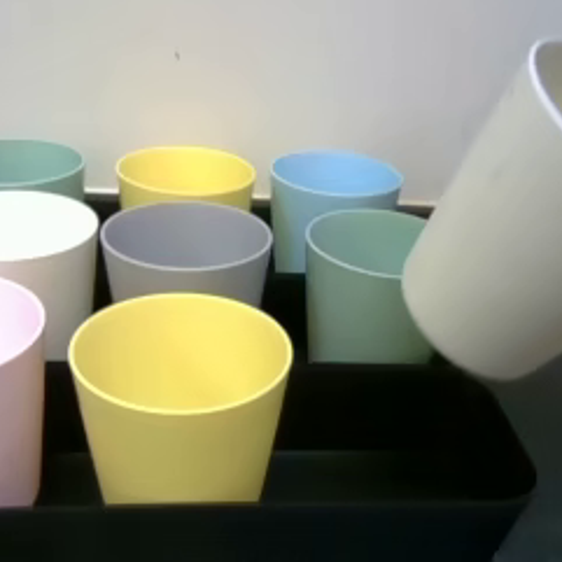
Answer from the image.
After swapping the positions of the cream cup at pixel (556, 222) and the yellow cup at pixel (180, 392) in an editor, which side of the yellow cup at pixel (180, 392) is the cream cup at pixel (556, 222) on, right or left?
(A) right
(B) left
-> (B)
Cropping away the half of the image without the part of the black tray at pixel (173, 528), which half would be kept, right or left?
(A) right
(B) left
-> (B)
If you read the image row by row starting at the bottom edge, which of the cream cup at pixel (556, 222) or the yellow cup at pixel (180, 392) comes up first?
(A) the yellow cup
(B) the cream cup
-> (A)
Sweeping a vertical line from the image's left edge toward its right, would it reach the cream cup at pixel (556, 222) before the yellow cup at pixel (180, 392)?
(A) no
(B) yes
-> (A)
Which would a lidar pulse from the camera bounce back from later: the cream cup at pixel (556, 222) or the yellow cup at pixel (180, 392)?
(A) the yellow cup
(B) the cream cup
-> (A)
